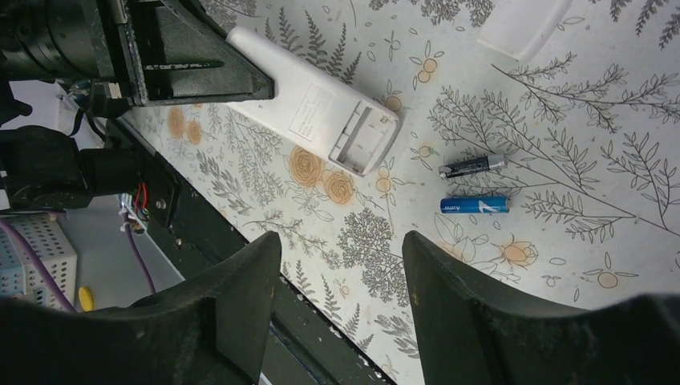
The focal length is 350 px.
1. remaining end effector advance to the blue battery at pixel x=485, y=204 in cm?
5 cm ahead.
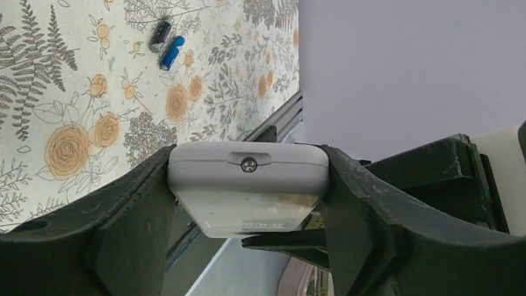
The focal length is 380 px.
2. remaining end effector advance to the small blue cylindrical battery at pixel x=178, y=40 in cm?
23 cm ahead.
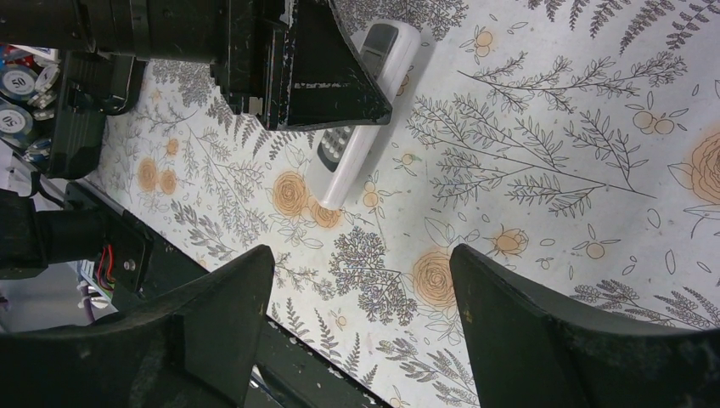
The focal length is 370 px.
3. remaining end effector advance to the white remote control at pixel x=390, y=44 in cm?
15 cm ahead.
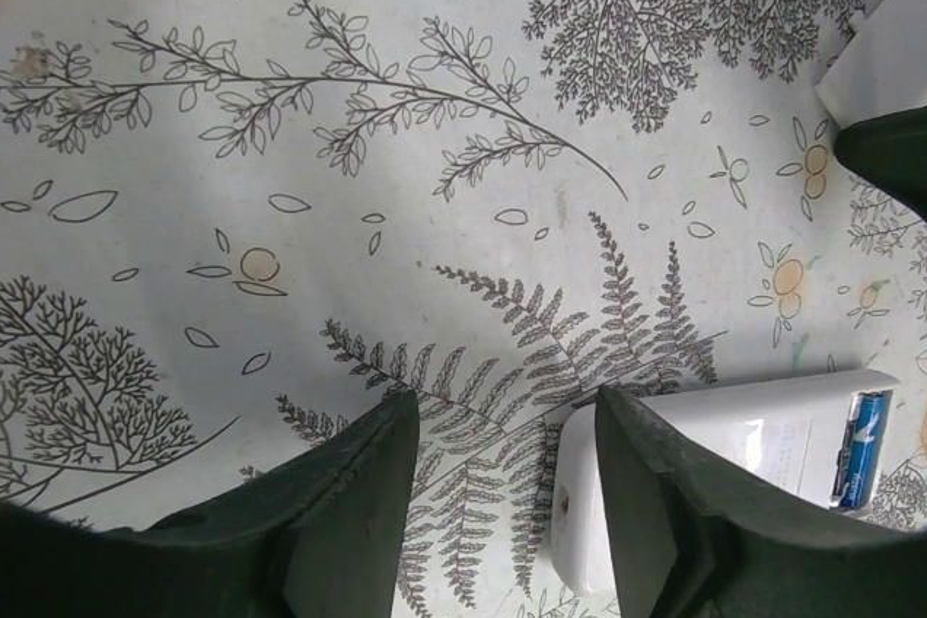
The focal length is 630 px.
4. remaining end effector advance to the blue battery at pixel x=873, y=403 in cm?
4 cm ahead.
